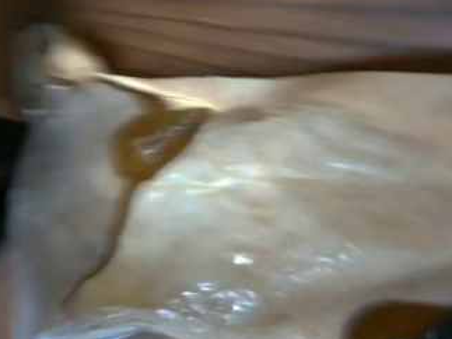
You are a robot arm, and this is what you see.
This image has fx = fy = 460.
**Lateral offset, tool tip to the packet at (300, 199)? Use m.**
0.028 meters right

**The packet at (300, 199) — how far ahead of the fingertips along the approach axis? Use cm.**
2.1 centimeters

